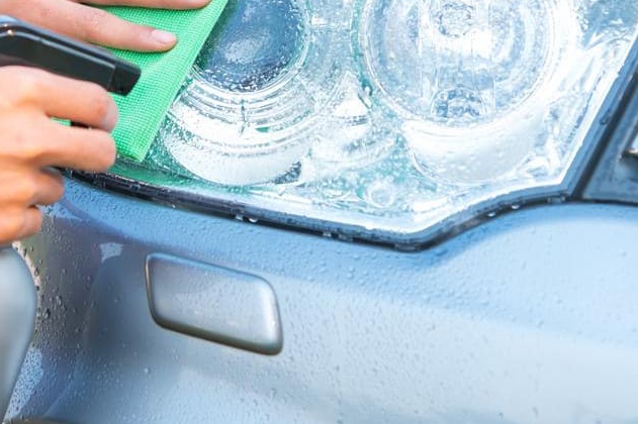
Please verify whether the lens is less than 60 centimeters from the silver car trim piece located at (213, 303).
No
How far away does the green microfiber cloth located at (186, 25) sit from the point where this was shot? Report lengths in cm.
111.7
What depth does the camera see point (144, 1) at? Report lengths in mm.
1132
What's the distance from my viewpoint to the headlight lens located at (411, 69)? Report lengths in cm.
106.4
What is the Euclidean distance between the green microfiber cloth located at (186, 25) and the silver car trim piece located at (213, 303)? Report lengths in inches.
7.6
